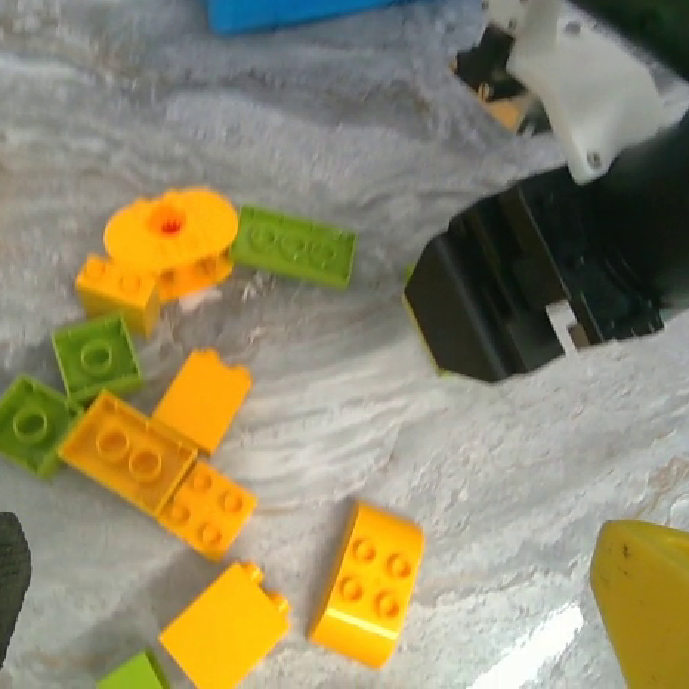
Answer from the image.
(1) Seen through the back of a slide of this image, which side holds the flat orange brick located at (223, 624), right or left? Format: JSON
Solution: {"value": "right"}
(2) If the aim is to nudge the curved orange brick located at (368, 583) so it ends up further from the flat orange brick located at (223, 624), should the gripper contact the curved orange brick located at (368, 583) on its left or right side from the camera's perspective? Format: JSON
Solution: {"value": "left"}
